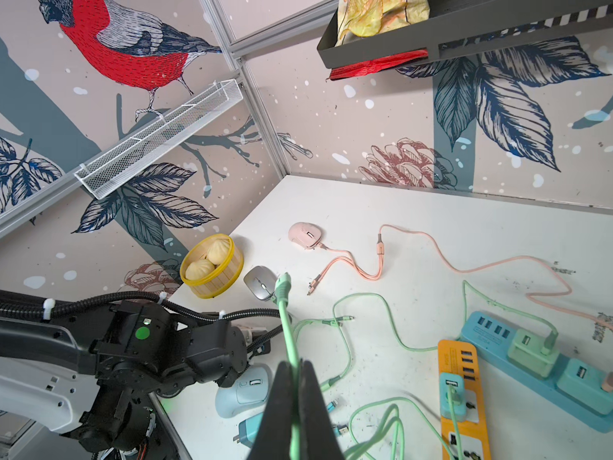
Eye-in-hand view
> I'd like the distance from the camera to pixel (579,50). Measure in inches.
16.3 inches
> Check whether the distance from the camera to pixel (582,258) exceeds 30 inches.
no
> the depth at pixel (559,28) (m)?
0.308 meters
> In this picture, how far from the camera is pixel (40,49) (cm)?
49.4 centimeters
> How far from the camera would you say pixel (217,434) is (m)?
0.442 meters
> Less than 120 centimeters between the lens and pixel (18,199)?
yes
